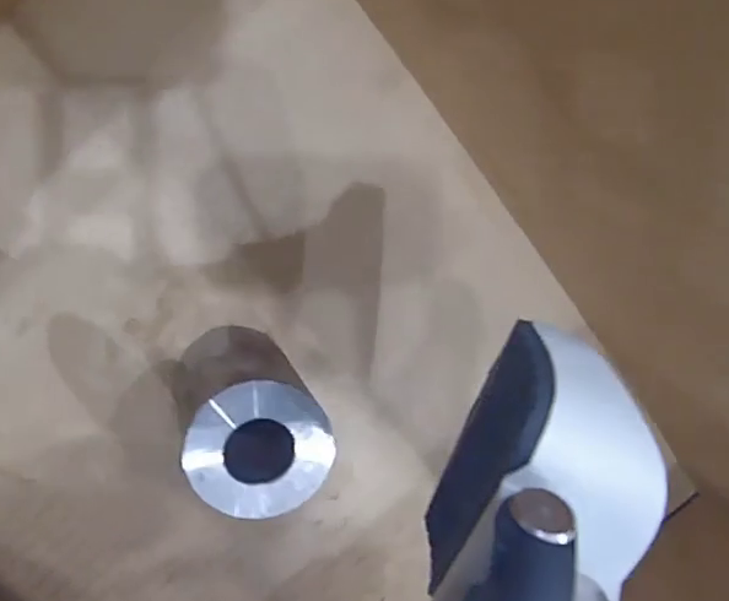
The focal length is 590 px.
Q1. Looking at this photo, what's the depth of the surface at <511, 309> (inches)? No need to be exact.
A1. Approximately 9 inches.

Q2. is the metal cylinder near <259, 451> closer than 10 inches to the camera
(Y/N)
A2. Y.

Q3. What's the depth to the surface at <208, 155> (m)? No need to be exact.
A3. Approximately 0.17 meters.

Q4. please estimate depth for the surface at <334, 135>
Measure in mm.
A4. Approximately 185 millimeters.

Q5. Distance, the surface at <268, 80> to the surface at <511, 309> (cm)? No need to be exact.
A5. Approximately 11 centimeters.

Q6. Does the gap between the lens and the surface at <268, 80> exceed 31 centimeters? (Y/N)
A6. N.

